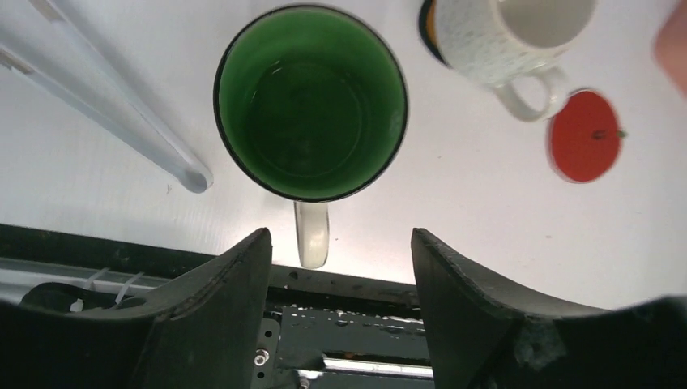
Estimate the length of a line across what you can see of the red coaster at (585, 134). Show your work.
Physical size ≈ 8.1 cm
Opposite edges: (554, 168), (612, 109)
Size in pixels = √((612 − 554)² + (168 − 109)²) = 83 px
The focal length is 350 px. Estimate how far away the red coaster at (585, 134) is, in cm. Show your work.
Depth = focal length × physical size / size in pixels = 350 × 8.1 / 83 = 34.2 cm
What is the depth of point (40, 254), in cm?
27.6
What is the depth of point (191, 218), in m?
0.286
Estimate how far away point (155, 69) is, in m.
0.265
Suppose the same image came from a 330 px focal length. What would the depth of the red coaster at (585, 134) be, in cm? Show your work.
Depth = focal length × physical size / size in pixels = 330 × 8.1 / 83 = 32.2 cm
